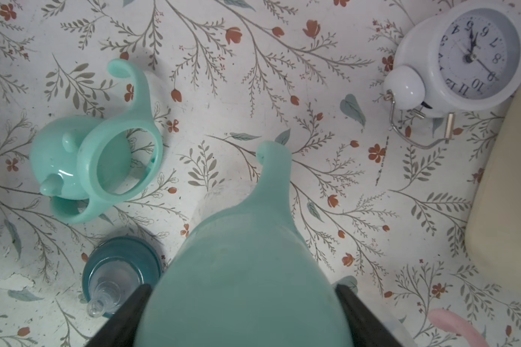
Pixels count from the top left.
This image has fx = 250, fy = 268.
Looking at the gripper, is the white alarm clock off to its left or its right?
right
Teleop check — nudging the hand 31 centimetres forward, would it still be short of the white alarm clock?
no
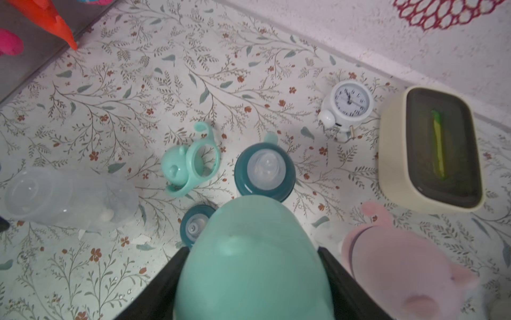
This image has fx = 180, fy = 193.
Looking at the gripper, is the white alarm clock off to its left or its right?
right
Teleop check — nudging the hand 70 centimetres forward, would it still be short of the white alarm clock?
no
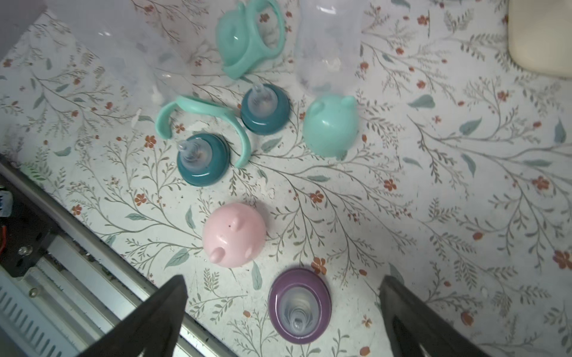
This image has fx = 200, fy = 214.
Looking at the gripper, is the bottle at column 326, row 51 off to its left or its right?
right
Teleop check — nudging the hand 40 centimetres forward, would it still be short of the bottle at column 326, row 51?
no
